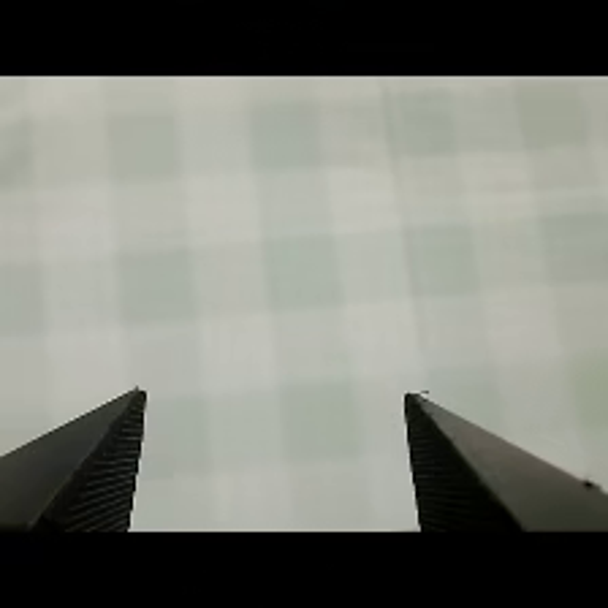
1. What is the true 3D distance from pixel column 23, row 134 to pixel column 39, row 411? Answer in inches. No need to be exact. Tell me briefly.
The estimated distance from pixel column 39, row 411 to pixel column 23, row 134 is 6 inches.
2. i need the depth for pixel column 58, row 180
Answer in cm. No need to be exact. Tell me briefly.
Along the camera's viewing axis, pixel column 58, row 180 is 35 centimetres out.
